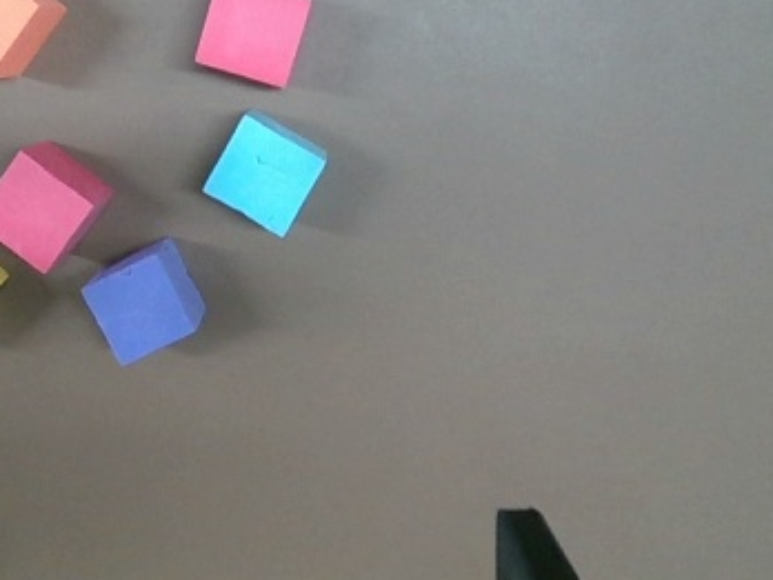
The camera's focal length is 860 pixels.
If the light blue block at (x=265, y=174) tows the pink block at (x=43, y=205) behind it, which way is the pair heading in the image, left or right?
right

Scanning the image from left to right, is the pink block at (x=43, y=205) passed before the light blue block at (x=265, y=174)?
yes

